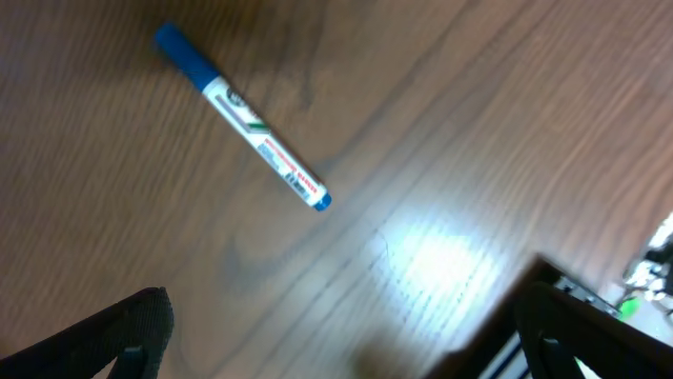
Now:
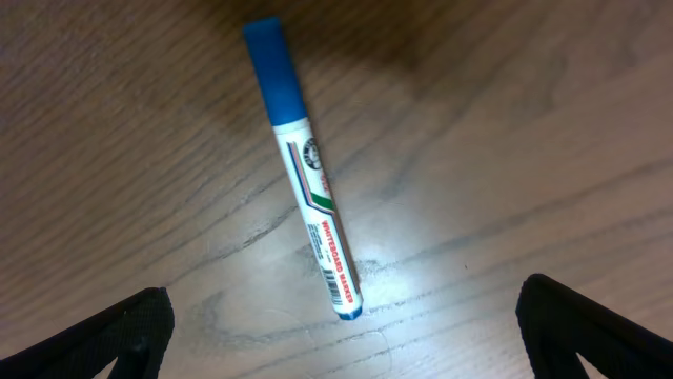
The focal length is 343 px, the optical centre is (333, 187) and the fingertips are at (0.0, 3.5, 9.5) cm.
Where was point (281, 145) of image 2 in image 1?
[212, 101]
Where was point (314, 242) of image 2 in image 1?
[268, 158]
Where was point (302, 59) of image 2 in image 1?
[202, 42]
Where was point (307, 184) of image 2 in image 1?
[240, 118]
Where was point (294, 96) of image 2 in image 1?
[204, 64]
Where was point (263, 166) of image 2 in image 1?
[214, 127]
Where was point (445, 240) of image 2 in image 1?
[367, 117]
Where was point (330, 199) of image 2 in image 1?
[264, 123]
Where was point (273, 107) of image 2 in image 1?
[195, 79]
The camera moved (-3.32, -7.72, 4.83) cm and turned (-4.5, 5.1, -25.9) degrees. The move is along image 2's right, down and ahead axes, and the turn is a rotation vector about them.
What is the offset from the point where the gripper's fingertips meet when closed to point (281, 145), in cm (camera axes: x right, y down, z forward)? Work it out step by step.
Match in image 1: (212, 101)
Lens distortion: small
Corrected for the turn = (212, 101) rotated by (4.5, -5.1, 25.9) degrees = (233, 15)
Parallax in y = 15 - 145 = -130 px
Pixels from centre = 15 - 187 = -172 px
Depth = (focal length × move down - pixels from centre × move ahead) / parallax = (343 × (-7.72) - (-172) × 4.83) / (-130) = (-2647.96 - (-830.76)) / (-130) = -1817.2 / (-130) = 14.0 cm
Right of the camera = (x - centre x) × depth / focal length = (281 - 333) × 14.0 / 343 = -2.1 cm
Down from the camera = (y - centre y) × depth / focal length = (145 - 187) × 14.0 / 343 = -1.7 cm
Offset = (right, down, depth) - fingertips = (-2.1, -1.7, 14.0) - (0.0, 3.5, 9.5) = (-2.1, -5.2, 4.5) cm
Would closing now pinch that exact spot? no
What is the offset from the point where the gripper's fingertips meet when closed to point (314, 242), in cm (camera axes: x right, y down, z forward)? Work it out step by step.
Match in image 1: (268, 158)
Lens distortion: small
Corrected for the turn = (268, 158) rotated by (4.5, -5.1, 25.9) degrees = (262, 97)
Parallax in y = 97 - 242 = -145 px
Pixels from centre = 97 - 187 = -90 px
Depth = (focal length × move down - pixels from centre × move ahead) / parallax = (343 × (-7.72) - (-90) × 4.83) / (-145) = (-2647.96 - (-434.7)) / (-145) = -2213.26 / (-145) = 15.3 cm
Right of the camera = (x - centre x) × depth / focal length = (314 - 333) × 15.3 / 343 = -0.8 cm
Down from the camera = (y - centre y) × depth / focal length = (242 - 187) × 15.3 / 343 = 2.5 cm
Offset = (right, down, depth) - fingertips = (-0.8, 2.5, 15.3) - (0.0, 3.5, 9.5) = (-0.8, -1.0, 5.8) cm
Would closing now pinch that exact spot? no
